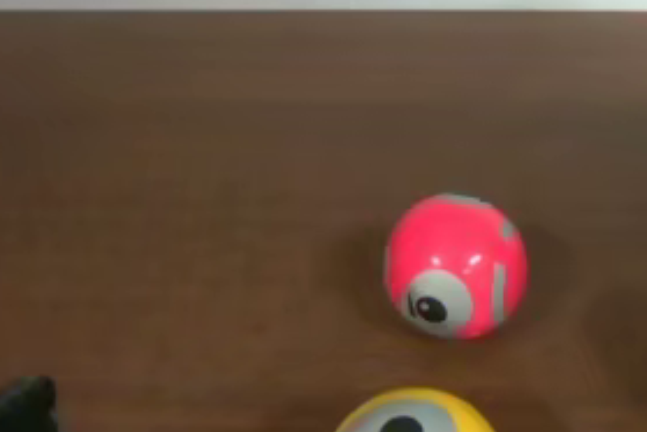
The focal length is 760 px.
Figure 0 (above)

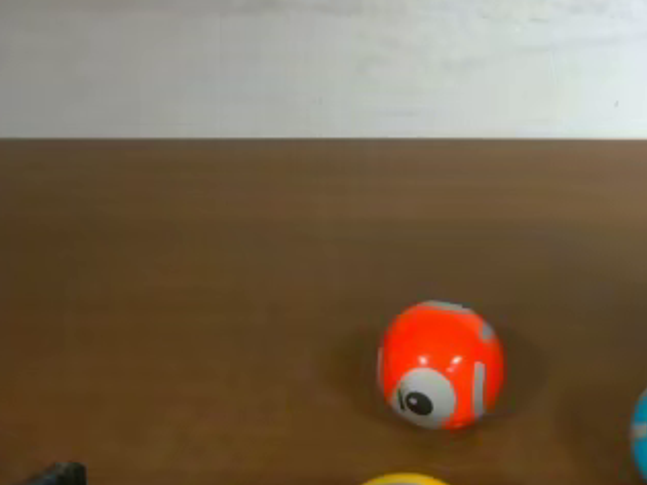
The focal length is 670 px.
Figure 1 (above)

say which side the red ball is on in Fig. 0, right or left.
right
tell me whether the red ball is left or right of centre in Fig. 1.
right
